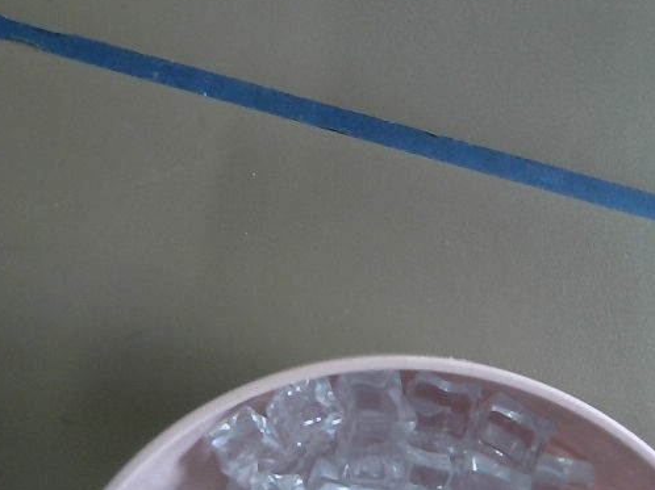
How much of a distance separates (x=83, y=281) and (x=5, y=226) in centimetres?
4.1

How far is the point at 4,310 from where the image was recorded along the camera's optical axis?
265mm

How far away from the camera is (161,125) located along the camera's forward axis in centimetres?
25.6

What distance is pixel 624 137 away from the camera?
24.3 cm

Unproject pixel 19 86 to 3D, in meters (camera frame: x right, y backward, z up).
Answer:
(-0.129, -0.260, 0.067)

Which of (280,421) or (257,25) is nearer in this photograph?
(280,421)

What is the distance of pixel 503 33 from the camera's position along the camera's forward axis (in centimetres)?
24.5

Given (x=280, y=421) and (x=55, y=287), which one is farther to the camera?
(x=55, y=287)

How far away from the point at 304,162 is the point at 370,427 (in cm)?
11.1

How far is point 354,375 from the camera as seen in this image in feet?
0.655

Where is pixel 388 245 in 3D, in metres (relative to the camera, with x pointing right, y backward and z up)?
(0.025, -0.252, 0.000)

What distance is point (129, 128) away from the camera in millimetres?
257

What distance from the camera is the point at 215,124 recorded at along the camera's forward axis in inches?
10.03

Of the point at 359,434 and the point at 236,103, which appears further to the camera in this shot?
the point at 236,103

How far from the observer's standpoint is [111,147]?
0.258 m

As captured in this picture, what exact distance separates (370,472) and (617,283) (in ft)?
0.419

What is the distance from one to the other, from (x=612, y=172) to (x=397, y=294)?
100 millimetres

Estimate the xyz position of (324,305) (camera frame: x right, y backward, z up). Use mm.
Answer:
(-1, -255, -25)

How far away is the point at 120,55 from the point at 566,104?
0.183m

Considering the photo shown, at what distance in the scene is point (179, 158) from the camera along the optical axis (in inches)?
10.09

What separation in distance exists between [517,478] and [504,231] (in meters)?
0.096
